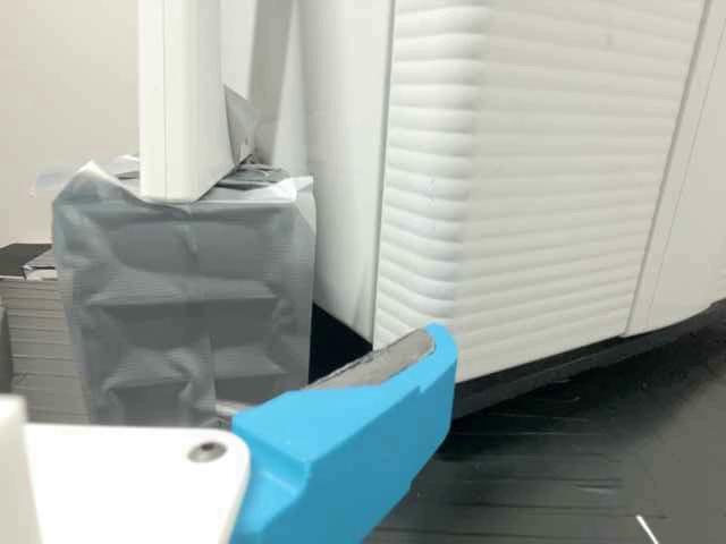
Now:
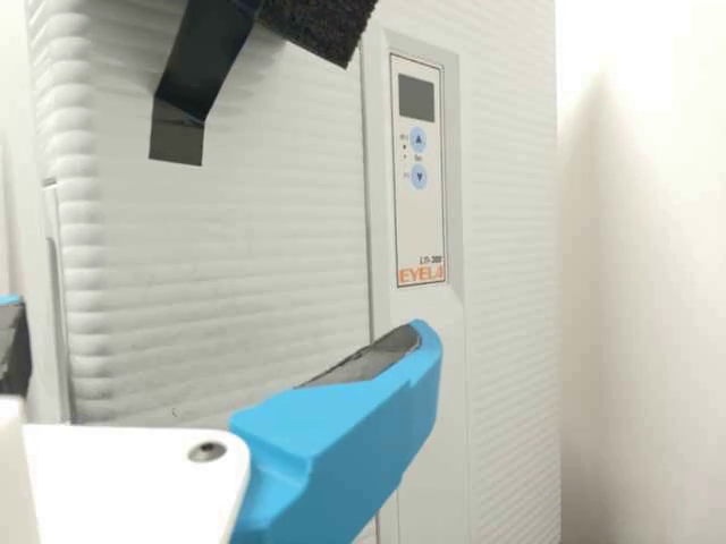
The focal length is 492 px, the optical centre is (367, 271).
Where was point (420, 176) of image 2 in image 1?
out of view
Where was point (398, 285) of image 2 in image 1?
out of view
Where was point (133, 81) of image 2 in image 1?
out of view
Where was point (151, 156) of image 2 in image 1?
out of view
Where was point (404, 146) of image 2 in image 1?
out of view
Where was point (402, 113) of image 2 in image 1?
out of view
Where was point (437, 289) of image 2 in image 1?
out of view
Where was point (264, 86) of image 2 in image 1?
out of view
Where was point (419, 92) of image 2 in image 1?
out of view
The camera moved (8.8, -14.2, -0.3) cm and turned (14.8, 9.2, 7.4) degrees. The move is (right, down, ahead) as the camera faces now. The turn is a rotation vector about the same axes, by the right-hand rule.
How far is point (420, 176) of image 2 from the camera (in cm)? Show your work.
In image 1: out of view, so can't triangulate
Depth ~ 18.5 cm
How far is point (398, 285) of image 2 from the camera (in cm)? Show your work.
In image 1: out of view, so can't triangulate
Depth ~ 18.0 cm
